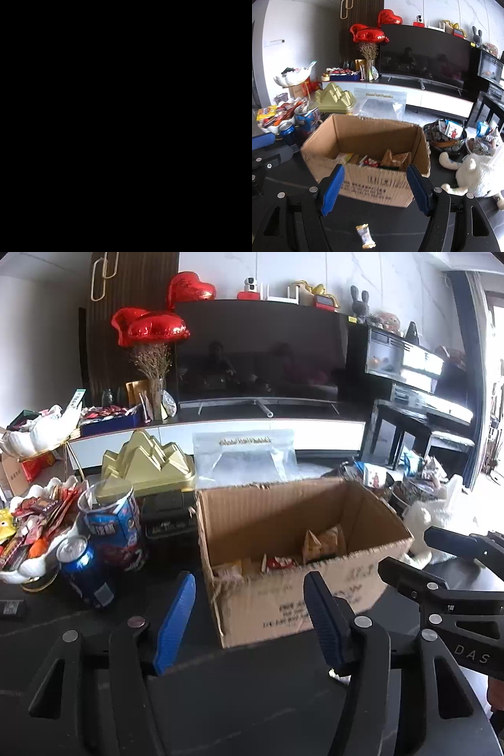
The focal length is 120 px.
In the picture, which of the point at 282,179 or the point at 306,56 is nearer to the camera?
the point at 282,179

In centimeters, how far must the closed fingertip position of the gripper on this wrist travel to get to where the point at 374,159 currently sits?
23.5

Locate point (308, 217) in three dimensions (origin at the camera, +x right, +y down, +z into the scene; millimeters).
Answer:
(-38, 50, 42)

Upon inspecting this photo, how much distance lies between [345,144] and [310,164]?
0.154 metres

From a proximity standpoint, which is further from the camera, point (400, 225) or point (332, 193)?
point (400, 225)

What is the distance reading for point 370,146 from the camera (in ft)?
1.102

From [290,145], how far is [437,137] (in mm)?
536

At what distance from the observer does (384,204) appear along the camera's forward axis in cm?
24.1

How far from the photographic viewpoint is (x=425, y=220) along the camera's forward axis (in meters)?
0.205

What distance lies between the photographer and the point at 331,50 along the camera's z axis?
8.887 ft

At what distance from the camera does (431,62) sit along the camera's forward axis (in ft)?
4.066

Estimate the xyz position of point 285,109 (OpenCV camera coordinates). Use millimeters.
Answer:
(-441, -86, 441)

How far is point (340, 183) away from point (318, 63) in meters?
3.195

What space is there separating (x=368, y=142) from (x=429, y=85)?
134.1cm

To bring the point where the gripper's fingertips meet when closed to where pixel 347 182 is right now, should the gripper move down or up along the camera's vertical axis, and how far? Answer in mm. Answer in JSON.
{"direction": "down", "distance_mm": 63}

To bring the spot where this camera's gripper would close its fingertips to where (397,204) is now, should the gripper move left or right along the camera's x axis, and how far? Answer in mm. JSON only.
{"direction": "right", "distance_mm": 49}

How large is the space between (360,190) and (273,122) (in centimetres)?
44.5

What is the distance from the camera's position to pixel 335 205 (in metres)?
0.237

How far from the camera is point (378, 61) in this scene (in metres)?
1.400

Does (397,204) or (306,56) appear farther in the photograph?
(306,56)

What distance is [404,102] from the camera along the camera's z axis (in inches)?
16.51

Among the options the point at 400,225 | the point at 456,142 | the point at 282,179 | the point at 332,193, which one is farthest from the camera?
the point at 456,142

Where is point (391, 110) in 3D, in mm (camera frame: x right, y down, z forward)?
(51, -59, 445)

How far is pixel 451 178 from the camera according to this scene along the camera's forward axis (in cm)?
30.7

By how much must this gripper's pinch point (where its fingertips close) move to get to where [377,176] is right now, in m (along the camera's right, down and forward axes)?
(0.001, 0.034, 0.047)

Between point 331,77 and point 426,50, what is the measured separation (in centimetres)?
124.6

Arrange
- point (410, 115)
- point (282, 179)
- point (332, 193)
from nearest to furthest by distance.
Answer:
point (332, 193) → point (282, 179) → point (410, 115)
